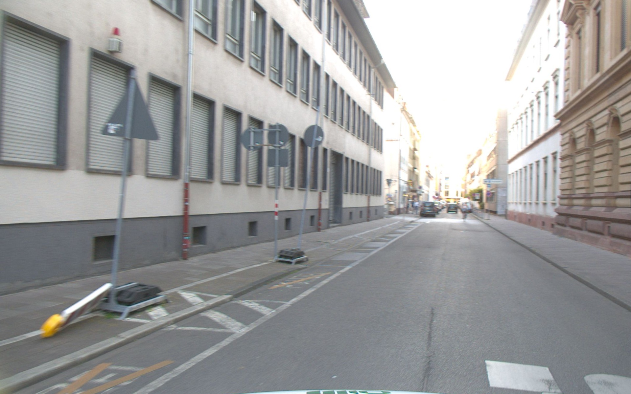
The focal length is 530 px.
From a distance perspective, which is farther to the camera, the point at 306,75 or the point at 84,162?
the point at 306,75

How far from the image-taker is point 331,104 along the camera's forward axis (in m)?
26.8

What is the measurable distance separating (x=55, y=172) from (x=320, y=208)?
16.8 metres

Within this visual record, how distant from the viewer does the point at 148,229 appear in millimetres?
10929

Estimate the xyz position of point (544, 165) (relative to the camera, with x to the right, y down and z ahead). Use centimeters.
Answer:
(1414, -169, 3357)

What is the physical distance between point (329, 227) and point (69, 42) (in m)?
18.5

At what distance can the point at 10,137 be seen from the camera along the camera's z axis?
770 centimetres

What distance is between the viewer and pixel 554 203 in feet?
98.7

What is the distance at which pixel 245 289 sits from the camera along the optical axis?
30.1ft

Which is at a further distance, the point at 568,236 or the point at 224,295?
the point at 568,236

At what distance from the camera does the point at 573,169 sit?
25.4 meters

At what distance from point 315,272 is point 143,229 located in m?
3.66

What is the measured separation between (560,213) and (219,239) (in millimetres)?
19153

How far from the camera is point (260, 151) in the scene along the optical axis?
1739 centimetres

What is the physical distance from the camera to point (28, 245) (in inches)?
310

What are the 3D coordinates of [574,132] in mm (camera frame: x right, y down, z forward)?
(11758, -2704, 24527)

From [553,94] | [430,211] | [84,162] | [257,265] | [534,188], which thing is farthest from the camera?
[430,211]

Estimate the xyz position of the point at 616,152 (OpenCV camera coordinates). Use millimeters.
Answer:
(10592, -1405, 19006)

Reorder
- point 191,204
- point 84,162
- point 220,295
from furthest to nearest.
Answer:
point 191,204 → point 84,162 → point 220,295

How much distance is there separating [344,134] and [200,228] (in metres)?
17.6

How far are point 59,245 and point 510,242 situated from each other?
17777mm

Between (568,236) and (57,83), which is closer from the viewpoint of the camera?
(57,83)

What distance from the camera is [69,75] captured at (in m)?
8.63
